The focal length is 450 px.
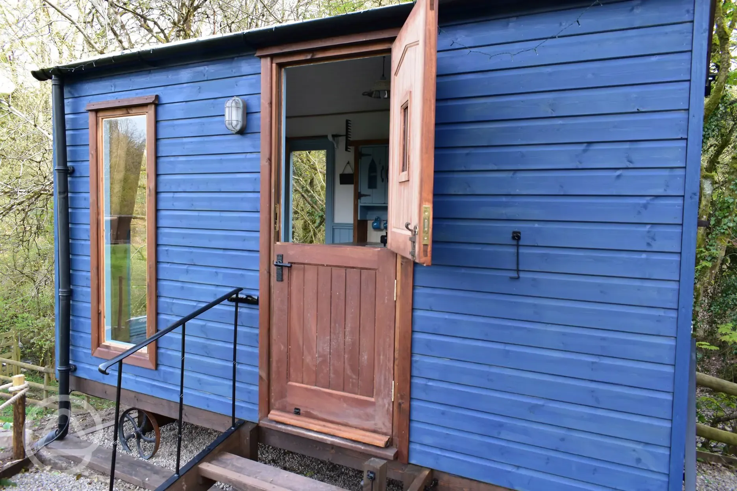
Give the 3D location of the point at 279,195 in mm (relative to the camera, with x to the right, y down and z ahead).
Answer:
(-567, -319, 2846)

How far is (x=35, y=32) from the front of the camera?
7074 millimetres

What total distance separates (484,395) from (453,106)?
147 cm

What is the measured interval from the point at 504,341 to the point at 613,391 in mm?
504

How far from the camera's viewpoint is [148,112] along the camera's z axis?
3.24 m

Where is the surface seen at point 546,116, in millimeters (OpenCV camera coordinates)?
(837, -609, 2109)

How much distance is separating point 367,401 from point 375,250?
856 millimetres

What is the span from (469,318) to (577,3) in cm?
156

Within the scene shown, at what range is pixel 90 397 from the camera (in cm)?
630

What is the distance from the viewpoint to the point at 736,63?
19.5ft

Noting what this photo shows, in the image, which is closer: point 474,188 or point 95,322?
point 474,188

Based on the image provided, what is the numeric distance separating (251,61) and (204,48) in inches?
14.5

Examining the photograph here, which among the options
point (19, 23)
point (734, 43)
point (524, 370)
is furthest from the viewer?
point (19, 23)

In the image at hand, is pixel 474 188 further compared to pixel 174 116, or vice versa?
pixel 174 116

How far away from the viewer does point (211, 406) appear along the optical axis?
3020 millimetres

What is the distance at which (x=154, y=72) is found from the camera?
320 centimetres

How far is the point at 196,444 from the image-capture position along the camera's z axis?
3.74 m

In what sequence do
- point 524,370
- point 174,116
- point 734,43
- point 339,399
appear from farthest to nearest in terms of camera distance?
point 734,43 > point 174,116 > point 339,399 > point 524,370

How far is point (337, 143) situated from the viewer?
537cm

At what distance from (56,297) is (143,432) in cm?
132

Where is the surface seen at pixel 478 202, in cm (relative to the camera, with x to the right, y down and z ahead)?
(55, -22, 225)

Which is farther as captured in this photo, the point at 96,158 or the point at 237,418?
the point at 96,158

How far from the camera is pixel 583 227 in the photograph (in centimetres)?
205
